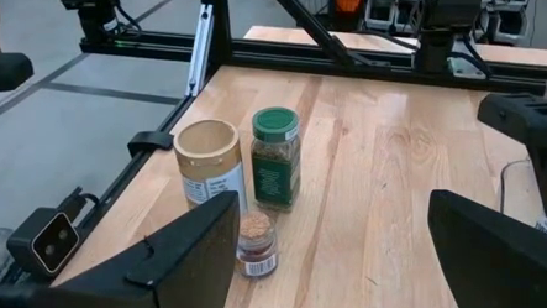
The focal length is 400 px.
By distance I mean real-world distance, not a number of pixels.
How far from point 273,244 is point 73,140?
1.943 meters

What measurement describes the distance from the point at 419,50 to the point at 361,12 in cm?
190.7

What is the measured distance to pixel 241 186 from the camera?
0.390 metres

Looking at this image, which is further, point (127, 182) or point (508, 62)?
point (508, 62)

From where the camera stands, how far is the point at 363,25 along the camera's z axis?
2.335m

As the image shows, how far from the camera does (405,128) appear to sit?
55.4 cm

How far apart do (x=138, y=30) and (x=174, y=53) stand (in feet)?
0.374

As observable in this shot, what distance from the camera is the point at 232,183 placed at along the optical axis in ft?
1.229

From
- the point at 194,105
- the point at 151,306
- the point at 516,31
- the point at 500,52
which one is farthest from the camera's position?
the point at 516,31

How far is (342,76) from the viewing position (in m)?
0.675

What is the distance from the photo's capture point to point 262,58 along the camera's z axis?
2.306 feet

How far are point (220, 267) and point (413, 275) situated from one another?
0.333 metres

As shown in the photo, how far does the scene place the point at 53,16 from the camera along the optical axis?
3275 mm

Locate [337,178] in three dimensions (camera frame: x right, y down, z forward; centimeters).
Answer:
(7.9, 3.0, 48.1)

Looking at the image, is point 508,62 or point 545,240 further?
point 508,62

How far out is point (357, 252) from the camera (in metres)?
0.397

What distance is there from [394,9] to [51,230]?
2170 mm

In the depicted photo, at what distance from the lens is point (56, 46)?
9.404 ft

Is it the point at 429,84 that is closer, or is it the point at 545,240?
the point at 545,240

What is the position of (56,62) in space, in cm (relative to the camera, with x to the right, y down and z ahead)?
(-145.7, -61.7, 269.7)

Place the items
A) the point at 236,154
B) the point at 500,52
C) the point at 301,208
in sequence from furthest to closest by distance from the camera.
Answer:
the point at 500,52 > the point at 301,208 > the point at 236,154

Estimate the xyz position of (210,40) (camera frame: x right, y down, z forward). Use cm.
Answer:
(-10.6, -19.4, 67.2)

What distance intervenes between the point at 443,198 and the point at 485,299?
26 mm
